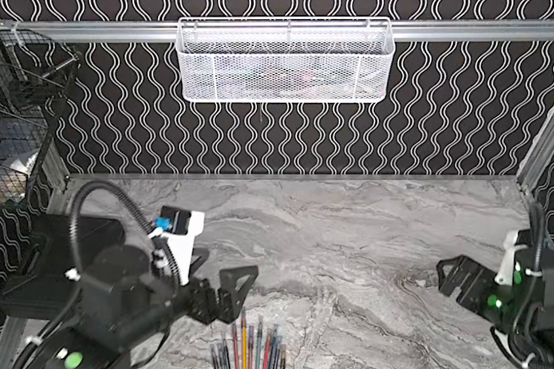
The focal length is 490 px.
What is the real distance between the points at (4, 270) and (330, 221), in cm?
71.7
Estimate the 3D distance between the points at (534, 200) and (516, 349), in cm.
80.3
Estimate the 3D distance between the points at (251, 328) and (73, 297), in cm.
49.8
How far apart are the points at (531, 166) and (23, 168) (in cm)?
114.3
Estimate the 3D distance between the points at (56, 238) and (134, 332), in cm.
57.7
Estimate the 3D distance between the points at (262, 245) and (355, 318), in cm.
26.8
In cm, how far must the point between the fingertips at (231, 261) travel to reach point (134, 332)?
18.8
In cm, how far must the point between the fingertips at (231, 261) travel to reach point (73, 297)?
23.6
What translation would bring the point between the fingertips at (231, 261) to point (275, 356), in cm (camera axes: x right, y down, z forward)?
6.6, 19.7, 23.4
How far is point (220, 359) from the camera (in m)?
0.926
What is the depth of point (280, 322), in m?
0.979
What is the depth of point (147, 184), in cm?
122.5
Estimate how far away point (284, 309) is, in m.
0.999
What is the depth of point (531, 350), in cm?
56.4
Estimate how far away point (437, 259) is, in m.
1.078
